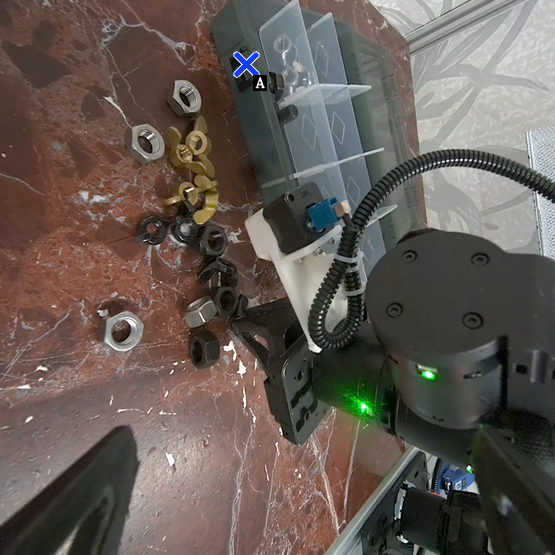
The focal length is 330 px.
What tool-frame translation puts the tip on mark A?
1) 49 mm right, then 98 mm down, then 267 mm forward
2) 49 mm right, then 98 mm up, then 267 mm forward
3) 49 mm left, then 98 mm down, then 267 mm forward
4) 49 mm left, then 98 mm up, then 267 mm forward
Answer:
4
